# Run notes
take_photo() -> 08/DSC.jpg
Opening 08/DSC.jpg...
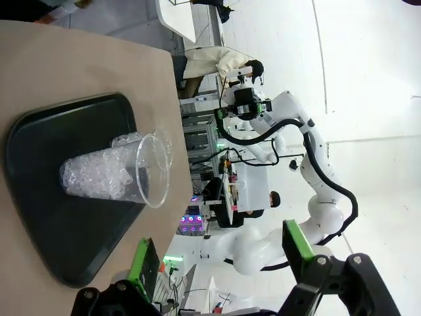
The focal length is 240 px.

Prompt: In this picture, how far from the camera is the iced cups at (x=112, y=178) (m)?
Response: 0.27

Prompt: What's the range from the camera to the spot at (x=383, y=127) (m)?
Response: 3.42

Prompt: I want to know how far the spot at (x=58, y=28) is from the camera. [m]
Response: 0.29

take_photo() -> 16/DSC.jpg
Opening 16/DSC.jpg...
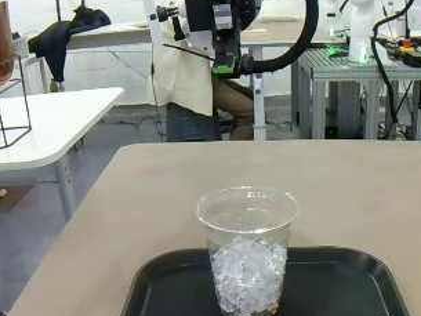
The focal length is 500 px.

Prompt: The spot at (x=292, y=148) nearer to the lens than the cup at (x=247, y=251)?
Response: No.

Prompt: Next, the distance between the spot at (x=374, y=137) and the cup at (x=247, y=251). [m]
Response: 1.99

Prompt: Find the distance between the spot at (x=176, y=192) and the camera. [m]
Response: 0.73

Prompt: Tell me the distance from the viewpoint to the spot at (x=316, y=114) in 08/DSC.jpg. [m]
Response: 3.65

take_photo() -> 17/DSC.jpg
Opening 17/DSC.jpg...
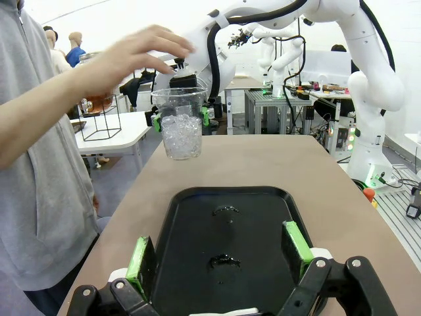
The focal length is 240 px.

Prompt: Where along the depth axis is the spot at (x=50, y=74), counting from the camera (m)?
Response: 0.41

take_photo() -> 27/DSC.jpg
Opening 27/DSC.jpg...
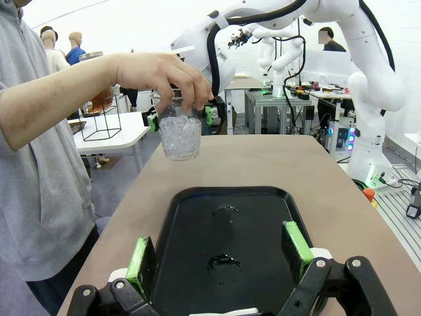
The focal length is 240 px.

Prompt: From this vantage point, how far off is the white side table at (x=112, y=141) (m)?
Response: 0.90

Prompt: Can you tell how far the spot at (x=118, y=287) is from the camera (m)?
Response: 0.09

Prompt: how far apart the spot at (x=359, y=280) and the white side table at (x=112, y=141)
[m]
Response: 0.95

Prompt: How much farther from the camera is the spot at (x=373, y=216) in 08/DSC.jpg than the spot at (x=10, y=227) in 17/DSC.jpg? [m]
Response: 2.99

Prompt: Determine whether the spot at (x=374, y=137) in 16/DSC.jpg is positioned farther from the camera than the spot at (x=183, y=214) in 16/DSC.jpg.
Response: Yes.

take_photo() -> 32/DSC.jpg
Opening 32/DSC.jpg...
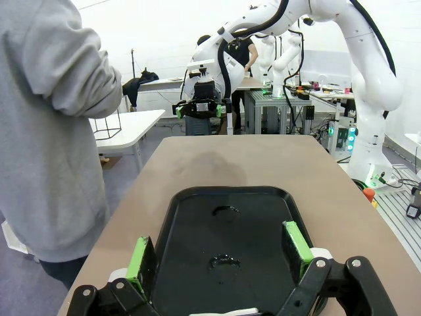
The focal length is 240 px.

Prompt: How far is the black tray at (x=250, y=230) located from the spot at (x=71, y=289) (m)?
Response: 0.34

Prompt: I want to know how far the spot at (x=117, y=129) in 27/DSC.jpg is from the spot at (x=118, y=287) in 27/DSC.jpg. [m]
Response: 1.05

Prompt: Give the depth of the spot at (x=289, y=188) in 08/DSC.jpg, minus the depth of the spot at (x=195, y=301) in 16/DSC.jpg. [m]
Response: 3.72

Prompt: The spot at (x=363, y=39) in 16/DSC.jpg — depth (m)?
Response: 2.30

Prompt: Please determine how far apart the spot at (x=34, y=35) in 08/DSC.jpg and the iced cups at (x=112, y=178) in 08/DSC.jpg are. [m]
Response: 0.24

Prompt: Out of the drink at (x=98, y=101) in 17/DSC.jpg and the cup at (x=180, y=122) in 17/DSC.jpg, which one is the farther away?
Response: drink

